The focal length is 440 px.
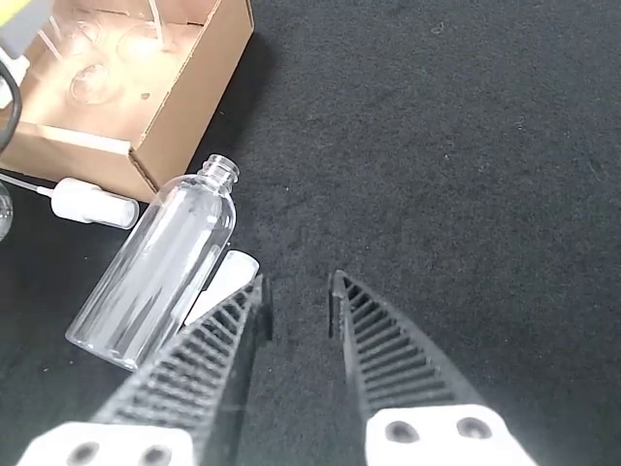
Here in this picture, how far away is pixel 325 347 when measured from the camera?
19.5 centimetres

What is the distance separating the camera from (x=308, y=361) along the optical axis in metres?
0.193

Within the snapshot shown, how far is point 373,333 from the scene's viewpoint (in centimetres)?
10.0

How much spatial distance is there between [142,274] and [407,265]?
11.9 centimetres

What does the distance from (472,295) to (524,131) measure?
0.320 ft

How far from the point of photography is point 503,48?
0.260 metres

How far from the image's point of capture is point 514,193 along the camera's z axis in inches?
8.60

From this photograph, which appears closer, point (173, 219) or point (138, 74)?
point (173, 219)

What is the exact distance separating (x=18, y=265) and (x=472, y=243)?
0.229 metres

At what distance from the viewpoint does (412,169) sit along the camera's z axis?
0.230 metres

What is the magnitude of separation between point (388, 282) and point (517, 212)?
0.073 metres

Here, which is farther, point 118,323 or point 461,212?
point 461,212

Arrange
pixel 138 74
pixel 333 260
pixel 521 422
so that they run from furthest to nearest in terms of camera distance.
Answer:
pixel 138 74 > pixel 333 260 > pixel 521 422

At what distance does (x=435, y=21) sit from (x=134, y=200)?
210 mm

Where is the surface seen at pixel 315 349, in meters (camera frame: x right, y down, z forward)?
(0.005, 0.054, 0.195)

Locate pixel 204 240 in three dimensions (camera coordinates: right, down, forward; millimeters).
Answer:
(-46, 6, 201)

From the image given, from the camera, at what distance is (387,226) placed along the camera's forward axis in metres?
0.218

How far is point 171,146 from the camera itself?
0.213 m

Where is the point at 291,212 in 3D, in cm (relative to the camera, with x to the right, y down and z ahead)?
(-0.7, -0.8, 22.7)

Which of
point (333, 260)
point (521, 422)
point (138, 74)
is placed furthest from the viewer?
point (138, 74)

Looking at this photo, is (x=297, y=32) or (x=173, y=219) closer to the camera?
(x=173, y=219)

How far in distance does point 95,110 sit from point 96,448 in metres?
0.231

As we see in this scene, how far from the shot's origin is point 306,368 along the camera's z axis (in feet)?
0.631
